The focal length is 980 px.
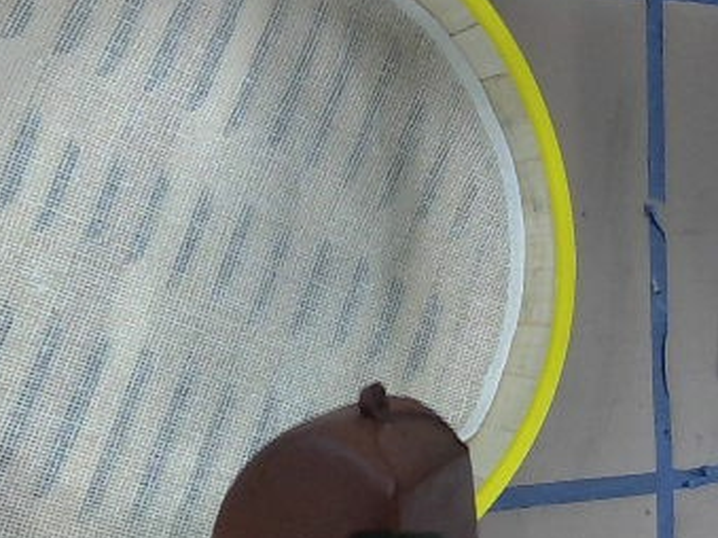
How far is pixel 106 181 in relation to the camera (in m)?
0.28

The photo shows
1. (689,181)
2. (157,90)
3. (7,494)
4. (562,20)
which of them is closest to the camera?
(7,494)

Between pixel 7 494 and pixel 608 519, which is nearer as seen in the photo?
pixel 7 494

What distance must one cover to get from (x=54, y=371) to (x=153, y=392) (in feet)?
0.10

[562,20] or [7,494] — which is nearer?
[7,494]

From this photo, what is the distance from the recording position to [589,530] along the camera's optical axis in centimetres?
45.7

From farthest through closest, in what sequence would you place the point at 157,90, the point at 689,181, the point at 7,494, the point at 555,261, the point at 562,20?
the point at 689,181
the point at 562,20
the point at 555,261
the point at 157,90
the point at 7,494

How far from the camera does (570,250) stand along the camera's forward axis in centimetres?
31.8

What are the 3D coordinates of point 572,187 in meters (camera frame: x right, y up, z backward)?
(0.098, 0.038, -0.457)

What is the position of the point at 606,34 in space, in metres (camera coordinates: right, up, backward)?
(0.116, 0.110, -0.465)

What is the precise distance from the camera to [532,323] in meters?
0.32

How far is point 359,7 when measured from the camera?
1.043ft

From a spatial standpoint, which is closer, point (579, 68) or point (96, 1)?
point (96, 1)

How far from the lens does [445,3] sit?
0.31m

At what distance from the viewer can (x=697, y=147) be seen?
0.49m

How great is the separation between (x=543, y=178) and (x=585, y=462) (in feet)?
0.62

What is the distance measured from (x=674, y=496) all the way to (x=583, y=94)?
0.20 metres

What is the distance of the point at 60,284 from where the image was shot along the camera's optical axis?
279mm

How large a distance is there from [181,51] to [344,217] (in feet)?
0.24

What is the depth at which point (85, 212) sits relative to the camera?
28.2 centimetres

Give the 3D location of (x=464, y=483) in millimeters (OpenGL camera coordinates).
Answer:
(20, -40, -184)

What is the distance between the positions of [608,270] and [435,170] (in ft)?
0.55

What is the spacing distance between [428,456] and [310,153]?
0.15m
